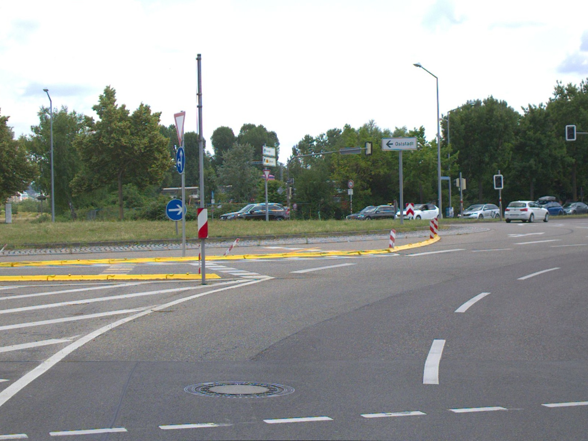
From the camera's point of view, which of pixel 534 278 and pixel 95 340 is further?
pixel 534 278

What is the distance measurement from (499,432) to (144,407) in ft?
8.23

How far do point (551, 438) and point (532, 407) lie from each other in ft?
3.52

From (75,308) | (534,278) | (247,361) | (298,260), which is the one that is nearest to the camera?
(247,361)

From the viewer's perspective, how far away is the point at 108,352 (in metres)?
12.0

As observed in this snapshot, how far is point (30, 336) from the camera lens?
43.4ft

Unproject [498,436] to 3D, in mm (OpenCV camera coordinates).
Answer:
(1295, 1364, 8010)

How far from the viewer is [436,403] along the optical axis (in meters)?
9.45

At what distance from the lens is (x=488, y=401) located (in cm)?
944

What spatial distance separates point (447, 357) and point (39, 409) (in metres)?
4.44

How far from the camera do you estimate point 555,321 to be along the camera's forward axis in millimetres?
15174

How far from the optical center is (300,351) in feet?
39.8

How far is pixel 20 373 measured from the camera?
34.4 ft

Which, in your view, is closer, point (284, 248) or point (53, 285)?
point (53, 285)

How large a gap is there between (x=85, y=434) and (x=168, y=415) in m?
0.83

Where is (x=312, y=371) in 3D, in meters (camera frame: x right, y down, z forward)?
(0.16, 1.29, 10.88)

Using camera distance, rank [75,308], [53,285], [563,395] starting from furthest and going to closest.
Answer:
[53,285], [75,308], [563,395]

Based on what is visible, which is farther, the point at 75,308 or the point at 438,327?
the point at 75,308

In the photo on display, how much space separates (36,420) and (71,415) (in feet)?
0.76

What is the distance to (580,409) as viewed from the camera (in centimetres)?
909

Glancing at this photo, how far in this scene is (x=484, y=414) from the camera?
879cm

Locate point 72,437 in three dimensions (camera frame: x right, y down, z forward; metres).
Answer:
(-1.37, 1.34, 7.81)

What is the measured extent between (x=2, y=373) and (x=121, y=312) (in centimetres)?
534
